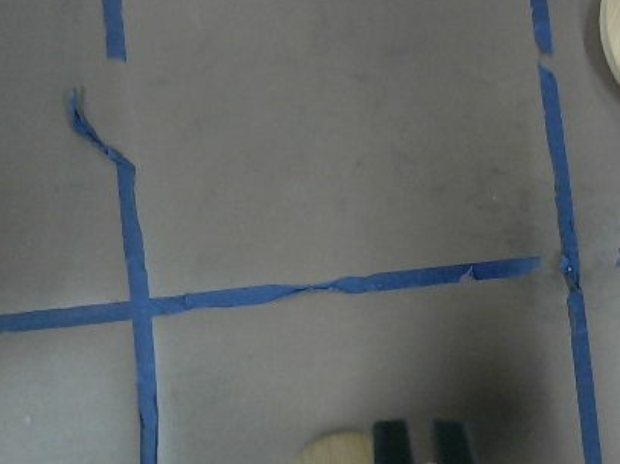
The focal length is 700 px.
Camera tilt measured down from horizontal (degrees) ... 89°
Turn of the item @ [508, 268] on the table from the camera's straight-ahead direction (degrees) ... 86°
